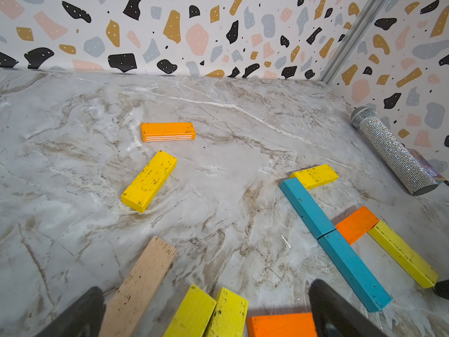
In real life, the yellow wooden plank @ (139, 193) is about 9cm long.
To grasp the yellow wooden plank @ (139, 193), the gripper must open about 3cm.
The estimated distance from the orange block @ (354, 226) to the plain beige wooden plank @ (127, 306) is 31cm.
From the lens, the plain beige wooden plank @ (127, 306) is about 17cm away.
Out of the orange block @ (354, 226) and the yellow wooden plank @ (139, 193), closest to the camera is the yellow wooden plank.
